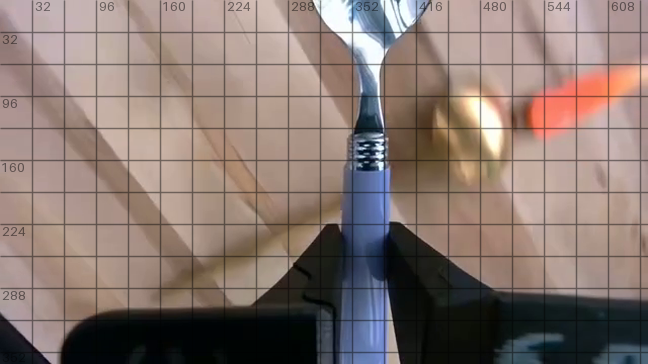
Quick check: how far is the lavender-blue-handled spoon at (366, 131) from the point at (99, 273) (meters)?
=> The lavender-blue-handled spoon at (366, 131) and the point at (99, 273) sit about 0.144 meters from each other.
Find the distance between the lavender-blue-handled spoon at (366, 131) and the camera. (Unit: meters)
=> The camera sees the lavender-blue-handled spoon at (366, 131) at a depth of 0.097 meters.
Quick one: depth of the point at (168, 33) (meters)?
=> From the viewpoint of this photo, the point at (168, 33) is 0.127 meters away.
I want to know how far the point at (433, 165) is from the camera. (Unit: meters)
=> Looking through the camera, the point at (433, 165) is about 0.139 meters away.
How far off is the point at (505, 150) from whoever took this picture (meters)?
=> From where the picture was taken, the point at (505, 150) is about 0.138 meters away.
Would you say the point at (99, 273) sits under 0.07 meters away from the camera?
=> no
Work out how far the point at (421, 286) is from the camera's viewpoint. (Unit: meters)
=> The photo places the point at (421, 286) at a depth of 0.065 meters.
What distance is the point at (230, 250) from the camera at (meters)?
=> The depth of the point at (230, 250) is 0.150 meters.
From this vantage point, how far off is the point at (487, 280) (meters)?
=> The range from the camera to the point at (487, 280) is 0.153 meters.
